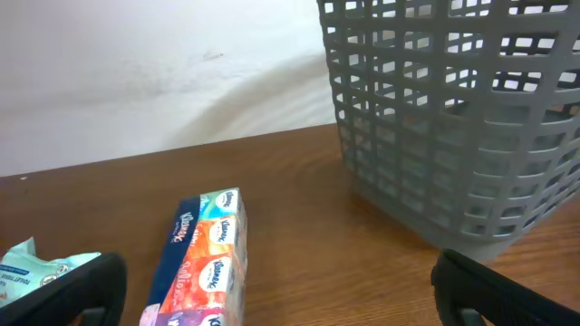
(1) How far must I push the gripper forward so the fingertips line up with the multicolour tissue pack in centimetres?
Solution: approx. 9.1 centimeters
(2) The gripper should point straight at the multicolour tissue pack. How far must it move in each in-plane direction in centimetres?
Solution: left by 7.3 centimeters and down by 12.1 centimeters
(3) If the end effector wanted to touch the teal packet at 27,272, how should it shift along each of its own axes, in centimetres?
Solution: left by 25.0 centimeters, down by 14.3 centimeters and forward by 13.3 centimeters
